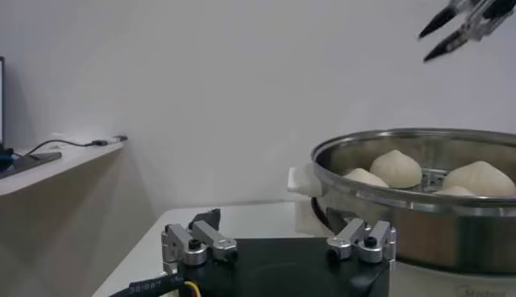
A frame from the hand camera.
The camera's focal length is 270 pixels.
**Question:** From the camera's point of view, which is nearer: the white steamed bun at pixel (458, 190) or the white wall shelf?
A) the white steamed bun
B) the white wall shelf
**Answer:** A)

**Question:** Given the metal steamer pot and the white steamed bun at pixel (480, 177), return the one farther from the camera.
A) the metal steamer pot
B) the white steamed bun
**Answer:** B)

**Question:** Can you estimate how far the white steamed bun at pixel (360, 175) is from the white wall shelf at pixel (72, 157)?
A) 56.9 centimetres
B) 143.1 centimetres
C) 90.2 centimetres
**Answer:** A)

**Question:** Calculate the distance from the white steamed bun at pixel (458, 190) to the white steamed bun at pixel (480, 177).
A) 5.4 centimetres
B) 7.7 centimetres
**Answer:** B)

